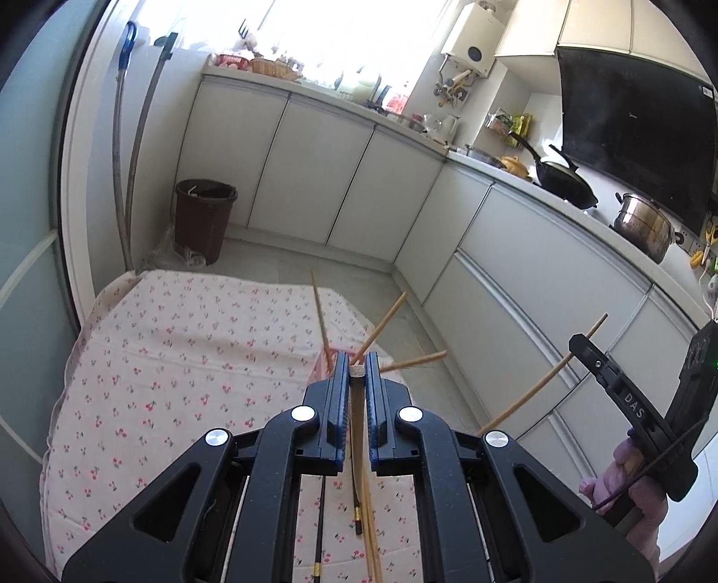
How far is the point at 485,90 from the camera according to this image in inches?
51.17

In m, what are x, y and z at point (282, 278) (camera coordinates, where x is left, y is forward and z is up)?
(0.325, 1.141, 0.061)

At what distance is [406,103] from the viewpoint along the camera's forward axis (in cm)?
145.2

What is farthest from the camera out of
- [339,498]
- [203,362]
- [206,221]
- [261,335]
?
[206,221]

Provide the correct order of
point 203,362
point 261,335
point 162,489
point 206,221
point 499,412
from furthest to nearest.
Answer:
point 206,221, point 499,412, point 261,335, point 203,362, point 162,489

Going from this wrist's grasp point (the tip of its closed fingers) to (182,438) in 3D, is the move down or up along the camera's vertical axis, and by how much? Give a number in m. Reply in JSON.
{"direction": "down", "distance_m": 0.156}

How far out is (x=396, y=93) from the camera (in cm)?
143.1

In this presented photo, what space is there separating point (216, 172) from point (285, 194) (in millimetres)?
330

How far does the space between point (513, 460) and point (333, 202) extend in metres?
1.277

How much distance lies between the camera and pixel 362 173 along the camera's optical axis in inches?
46.42

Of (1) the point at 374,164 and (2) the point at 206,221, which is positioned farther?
(1) the point at 374,164

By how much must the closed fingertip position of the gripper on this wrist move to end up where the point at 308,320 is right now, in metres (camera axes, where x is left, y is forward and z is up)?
(0.105, 0.442, -0.023)

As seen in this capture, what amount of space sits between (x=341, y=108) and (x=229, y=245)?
2.595 ft

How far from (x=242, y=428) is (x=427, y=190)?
4.286 feet

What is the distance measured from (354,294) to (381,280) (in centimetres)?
26.8

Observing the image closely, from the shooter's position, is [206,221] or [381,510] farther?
[206,221]

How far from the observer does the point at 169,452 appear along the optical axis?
246 mm

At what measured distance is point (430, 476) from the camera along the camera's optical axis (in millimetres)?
51

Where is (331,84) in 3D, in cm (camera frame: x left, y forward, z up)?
(16.6, 132.5, 126.0)

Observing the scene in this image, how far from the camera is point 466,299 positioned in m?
1.002

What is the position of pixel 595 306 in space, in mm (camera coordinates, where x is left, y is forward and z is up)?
(-624, 530, -34)

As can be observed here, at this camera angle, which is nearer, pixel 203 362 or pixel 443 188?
pixel 203 362

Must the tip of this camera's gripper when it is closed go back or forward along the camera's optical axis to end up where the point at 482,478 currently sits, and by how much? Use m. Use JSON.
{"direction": "back", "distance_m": 0.075}

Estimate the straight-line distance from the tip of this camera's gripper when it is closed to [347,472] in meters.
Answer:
0.300

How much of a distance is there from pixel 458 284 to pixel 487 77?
4.858ft

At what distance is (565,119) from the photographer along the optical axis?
0.885m

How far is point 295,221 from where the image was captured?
125.0 cm
